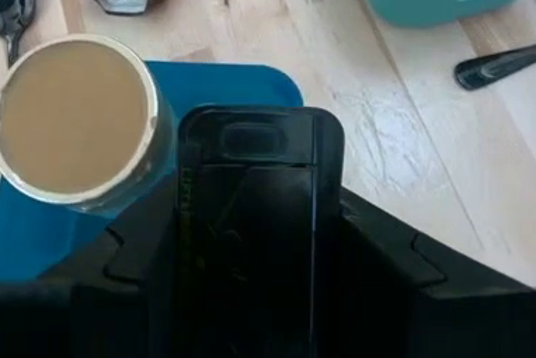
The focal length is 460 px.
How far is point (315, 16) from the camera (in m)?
0.270
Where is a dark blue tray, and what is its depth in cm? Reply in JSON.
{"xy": [38, 230], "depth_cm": 21.7}
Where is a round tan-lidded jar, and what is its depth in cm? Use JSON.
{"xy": [82, 118], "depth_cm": 14.9}
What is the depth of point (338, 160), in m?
0.082
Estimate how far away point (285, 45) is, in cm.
26.7
